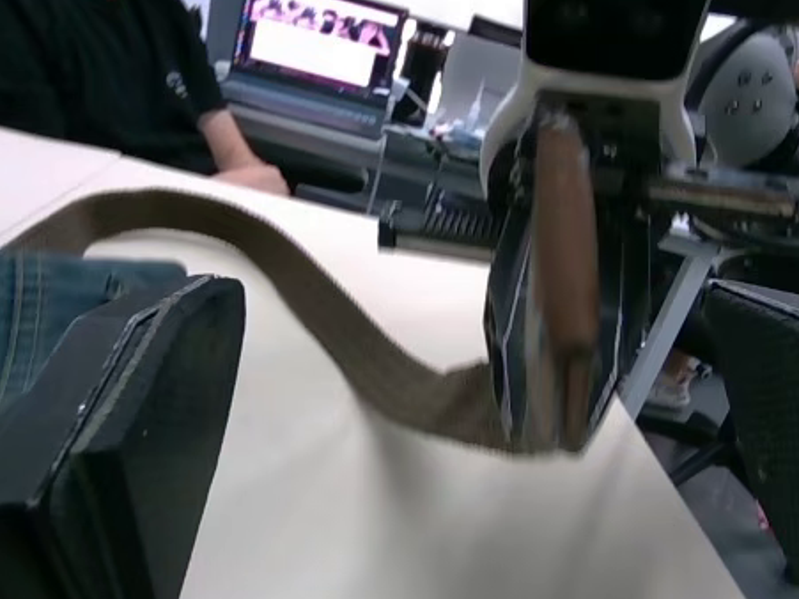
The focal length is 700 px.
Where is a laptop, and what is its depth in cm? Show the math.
Pixel: (318, 46)
Endpoints: (238, 34), (392, 72)
Span in the image = √((392 − 238)² + (72 − 34)²) = 159 px
Real span ≈ 32.0 cm
Distance from the camera = focal length × real span ÷ span in the image = 700 × 32.0 ÷ 159 = 140.9 cm
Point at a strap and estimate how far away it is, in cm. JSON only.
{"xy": [353, 339], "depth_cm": 37.5}
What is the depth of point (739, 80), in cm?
24.5
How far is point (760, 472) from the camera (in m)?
0.086
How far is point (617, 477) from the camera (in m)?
0.357
